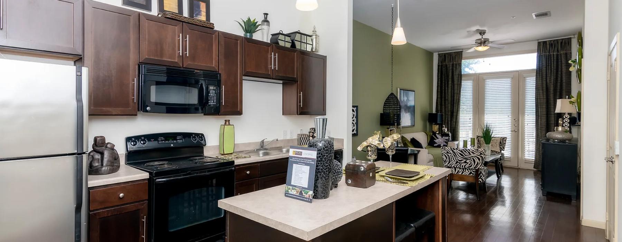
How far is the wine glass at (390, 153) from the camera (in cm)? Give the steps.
Edge pixels: (392, 142), (390, 167)
Real span ≈ 18.3 cm
Apparent span = √((392 − 390)² + (167 − 142)²) = 25 px
Focal length ≈ 330 px
Distance = focal length × real span ÷ apparent span = 330 × 18.3 ÷ 25 = 241.6 cm
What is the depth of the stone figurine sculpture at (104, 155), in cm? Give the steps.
Edge pixels: (103, 135), (103, 175)
Real span ≈ 27.7 cm
Apparent span = 175 − 135 = 40 px
Distance = focal length × real span ÷ apparent span = 330 × 27.7 ÷ 40 = 228.5 cm
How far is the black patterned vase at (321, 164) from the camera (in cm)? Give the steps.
Edge pixels: (318, 116), (326, 198)
Real span ≈ 39.7 cm
Apparent span = √((326 − 318)² + (198 − 116)²) = 82 px
Distance = focal length × real span ÷ apparent span = 330 × 39.7 ÷ 82 = 159.8 cm
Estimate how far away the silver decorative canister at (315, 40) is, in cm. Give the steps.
Edge pixels: (314, 25), (316, 52)
Real span ≈ 34.8 cm
Apparent span = √((316 − 314)² + (52 − 25)²) = 27 px
Distance = focal length × real span ÷ apparent span = 330 × 34.8 ÷ 27 = 425.3 cm
